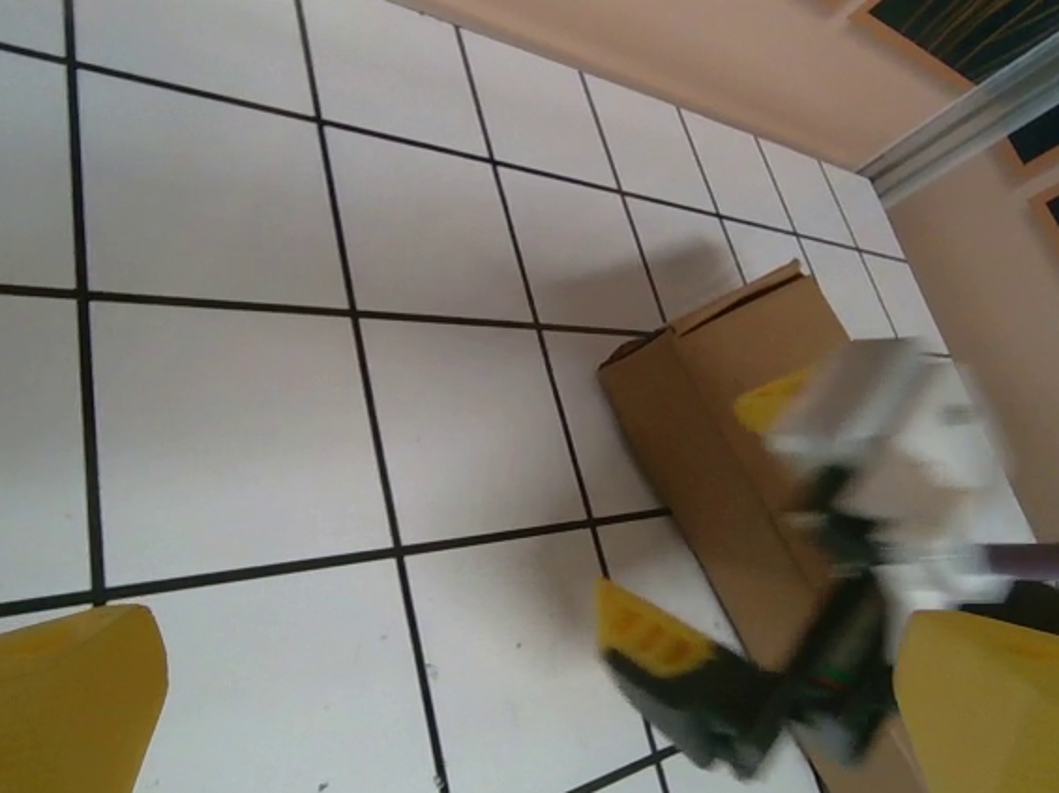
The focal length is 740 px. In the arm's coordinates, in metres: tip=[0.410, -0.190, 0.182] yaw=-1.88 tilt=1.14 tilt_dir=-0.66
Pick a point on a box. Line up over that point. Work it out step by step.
Box: pixel (675, 381)
Going straight down, the gripper lands at: (178, 750)
Offset right in the picture ~ 0.174 m
Offset up in the picture ~ 0.162 m
Picture right, in the arm's axes = (cos(yaw), sin(yaw)) = (cos(-1.88), sin(-1.88)) = (-0.304, -0.953)
Picture up, in the arm's axes = (-sin(yaw), cos(yaw)) = (0.953, -0.304)
Move = offset right * picture right + offset up * picture up = 0.174 * (-0.304, -0.953) + 0.162 * (0.953, -0.304) = (0.101, -0.215) m
New position = tip + move = (0.410, -0.190) + (0.101, -0.215) = (0.511, -0.405) m
Length of the move = sqrt(0.101**2 + (-0.215)**2) = 0.238 m
Lined up already (within 0.02 m)? 0.238 >= 0.02, so no
